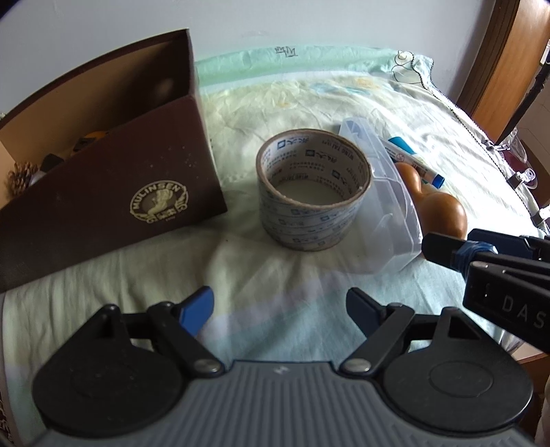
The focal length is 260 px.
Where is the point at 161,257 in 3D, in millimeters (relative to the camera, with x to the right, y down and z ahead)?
(-100, 23, 193)

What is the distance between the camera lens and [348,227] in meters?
0.196

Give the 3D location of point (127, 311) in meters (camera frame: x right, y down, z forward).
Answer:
(-0.122, 0.065, 0.168)

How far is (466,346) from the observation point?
2.26 inches

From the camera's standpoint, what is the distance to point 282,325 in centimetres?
17.1

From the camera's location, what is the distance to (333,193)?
9.25 inches

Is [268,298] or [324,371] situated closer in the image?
[324,371]

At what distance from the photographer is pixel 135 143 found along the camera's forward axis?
0.381ft

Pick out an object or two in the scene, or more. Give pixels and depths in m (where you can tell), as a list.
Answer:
- blue marker (413, 160): 0.221 m
- brown gourd (443, 210): 0.166 m
- brown shoe box (103, 179): 0.121 m
- pine cone (21, 177)
- printed tape roll (314, 188): 0.237 m
- clear plastic case (385, 206)

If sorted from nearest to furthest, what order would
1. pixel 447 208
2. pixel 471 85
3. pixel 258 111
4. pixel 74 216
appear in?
1. pixel 74 216
2. pixel 447 208
3. pixel 258 111
4. pixel 471 85

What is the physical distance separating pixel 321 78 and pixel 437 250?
33.5 centimetres

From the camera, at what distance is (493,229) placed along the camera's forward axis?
0.730ft

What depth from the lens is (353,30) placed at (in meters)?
0.315

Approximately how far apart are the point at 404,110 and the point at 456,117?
0.113 metres

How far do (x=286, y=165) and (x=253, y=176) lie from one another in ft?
0.116

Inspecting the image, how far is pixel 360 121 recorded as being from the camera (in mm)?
247

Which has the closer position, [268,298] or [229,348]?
[229,348]

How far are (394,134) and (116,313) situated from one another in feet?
1.060
